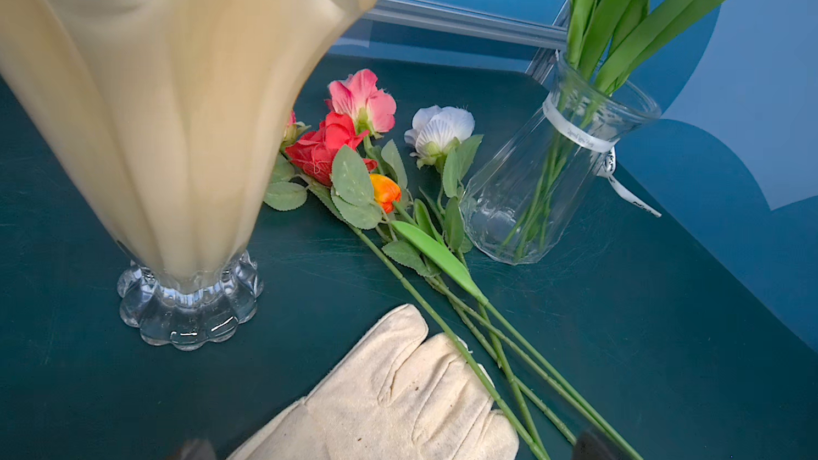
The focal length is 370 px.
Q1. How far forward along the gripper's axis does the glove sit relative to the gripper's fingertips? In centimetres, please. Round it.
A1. Approximately 11 centimetres

